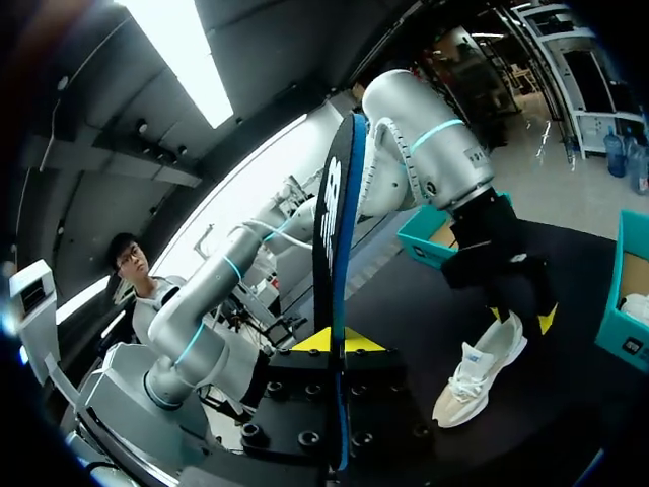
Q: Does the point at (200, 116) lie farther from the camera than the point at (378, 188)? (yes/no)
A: Yes
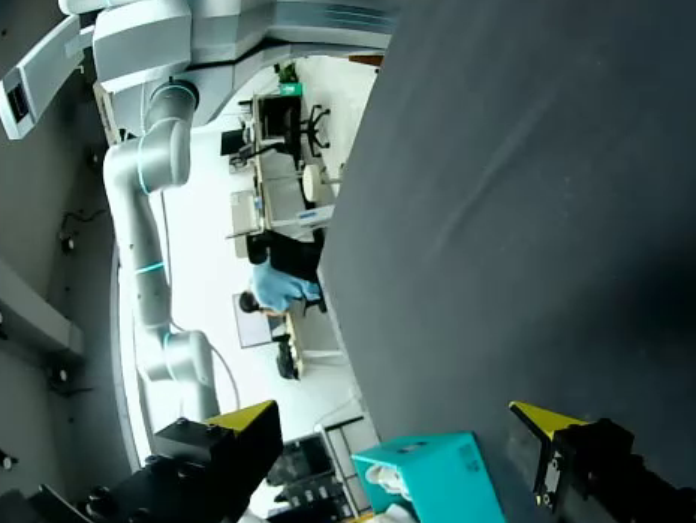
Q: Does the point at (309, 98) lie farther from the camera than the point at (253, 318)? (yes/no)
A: Yes
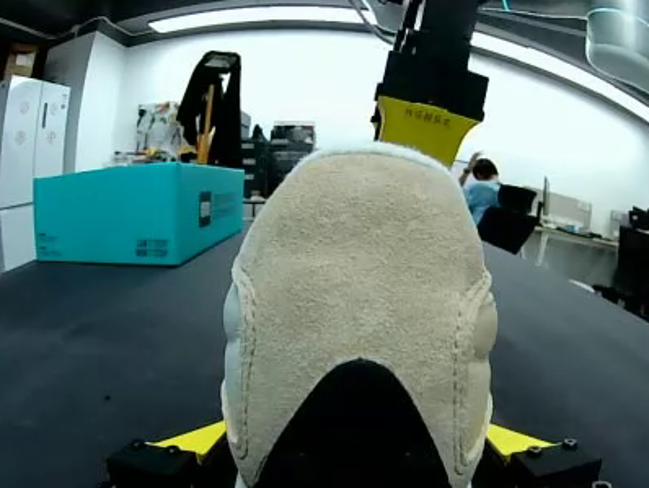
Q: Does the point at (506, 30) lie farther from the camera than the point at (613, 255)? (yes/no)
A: No
